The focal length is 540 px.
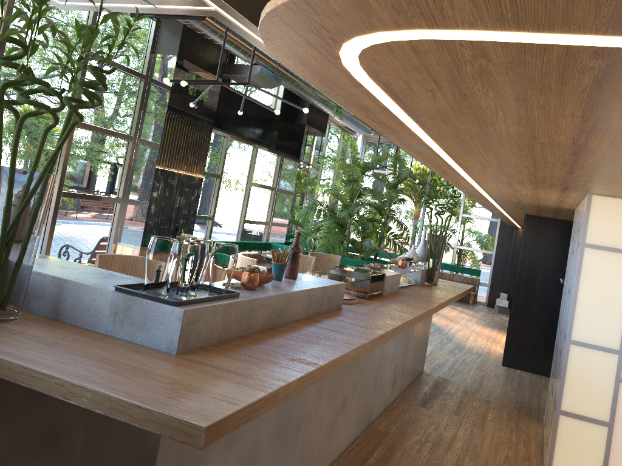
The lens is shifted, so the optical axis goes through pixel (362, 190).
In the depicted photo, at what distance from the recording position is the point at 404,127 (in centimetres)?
237

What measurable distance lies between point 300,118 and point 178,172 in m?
3.87

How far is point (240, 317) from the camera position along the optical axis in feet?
7.03

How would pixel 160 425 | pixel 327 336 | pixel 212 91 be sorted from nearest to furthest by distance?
pixel 160 425, pixel 327 336, pixel 212 91

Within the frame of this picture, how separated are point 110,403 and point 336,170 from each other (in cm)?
1229

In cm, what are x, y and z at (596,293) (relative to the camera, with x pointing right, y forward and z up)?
(155, 357, -69)

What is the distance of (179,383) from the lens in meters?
1.53

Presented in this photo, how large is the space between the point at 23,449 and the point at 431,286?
3.96m

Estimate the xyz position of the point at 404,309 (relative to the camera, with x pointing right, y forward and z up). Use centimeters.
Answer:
(29, 361, -80)

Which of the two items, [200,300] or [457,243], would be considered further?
[457,243]

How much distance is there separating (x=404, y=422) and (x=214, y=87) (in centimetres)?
538

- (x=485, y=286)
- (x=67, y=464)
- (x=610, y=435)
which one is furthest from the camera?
(x=485, y=286)

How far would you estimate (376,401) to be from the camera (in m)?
4.36

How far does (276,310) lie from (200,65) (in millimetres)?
5769

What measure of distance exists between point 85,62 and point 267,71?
5.95 m

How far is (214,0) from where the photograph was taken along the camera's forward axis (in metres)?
2.02

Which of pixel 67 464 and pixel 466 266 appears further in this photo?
pixel 466 266

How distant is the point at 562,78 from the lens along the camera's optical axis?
135 centimetres

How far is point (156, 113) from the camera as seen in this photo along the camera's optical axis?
22.9 ft

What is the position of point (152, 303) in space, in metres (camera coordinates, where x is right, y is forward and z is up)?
(-0.72, 1.84, -0.39)

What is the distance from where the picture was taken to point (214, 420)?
4.34ft

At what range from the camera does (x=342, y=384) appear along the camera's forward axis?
347 centimetres

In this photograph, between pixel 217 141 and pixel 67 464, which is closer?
pixel 67 464
